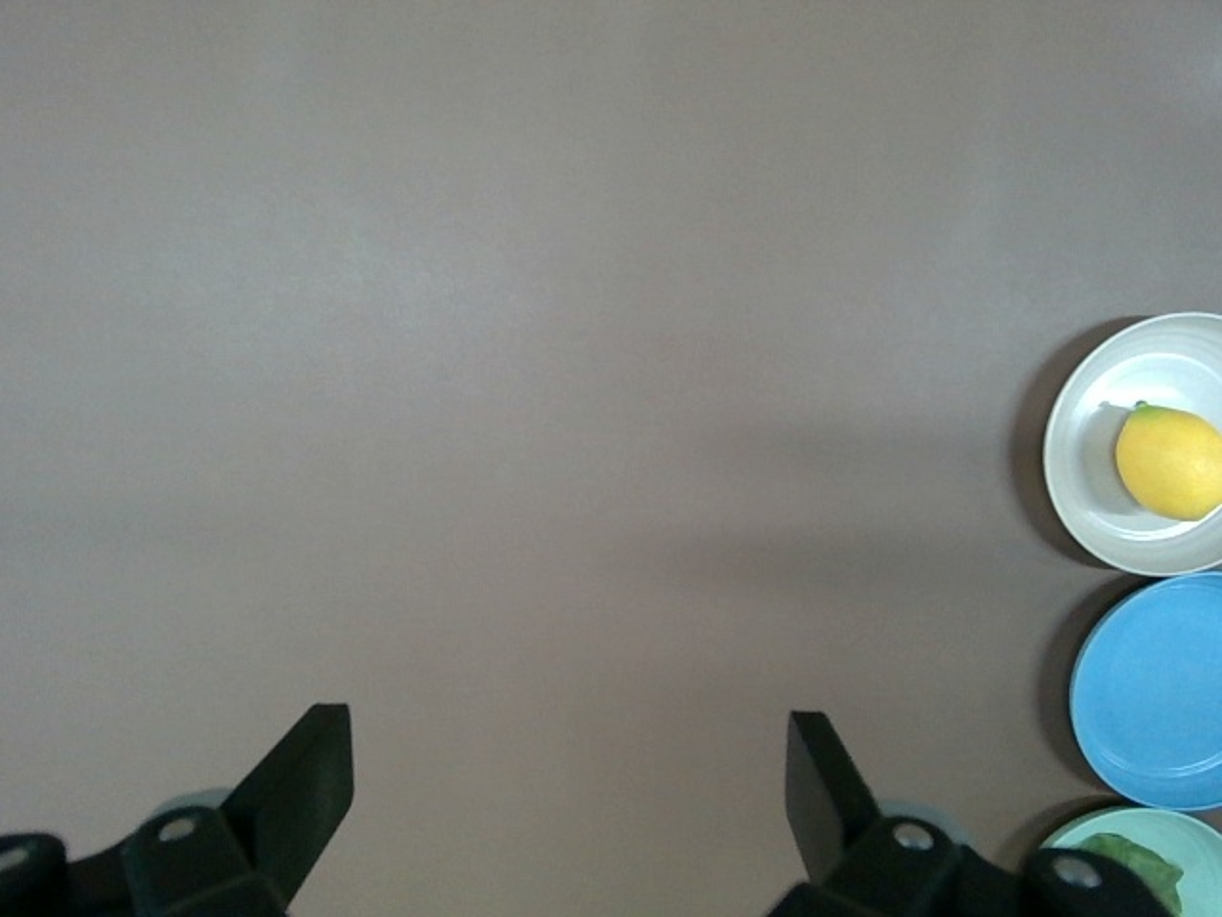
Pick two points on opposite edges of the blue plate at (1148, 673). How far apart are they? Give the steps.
True size ≈ 18.0 cm
Edge pixels: (1146, 587), (1146, 805)
Apparent size = 805 - 587 = 218 px
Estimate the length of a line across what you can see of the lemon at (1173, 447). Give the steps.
True size ≈ 7.5 cm
Edge pixels: (1160, 513), (1181, 411)
Apparent size = sqrt((1181 - 1160)^2 + (513 - 411)^2) = 104 px
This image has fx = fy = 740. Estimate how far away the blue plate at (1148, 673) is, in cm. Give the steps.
Distance = focal length * true size / apparent size = 740 * 18.0 / 218 = 61.1 cm
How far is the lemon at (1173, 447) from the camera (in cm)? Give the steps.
Distance = focal length * true size / apparent size = 740 * 7.5 / 104 = 53.4 cm
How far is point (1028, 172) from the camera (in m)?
0.543
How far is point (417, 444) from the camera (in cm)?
56.2
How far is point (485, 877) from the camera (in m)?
0.612
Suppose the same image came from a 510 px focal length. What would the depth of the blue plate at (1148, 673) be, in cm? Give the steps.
Distance = focal length * true size / apparent size = 510 * 18.0 / 218 = 42.1 cm
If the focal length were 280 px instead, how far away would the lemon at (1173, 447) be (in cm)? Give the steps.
Distance = focal length * true size / apparent size = 280 * 7.5 / 104 = 20.2 cm
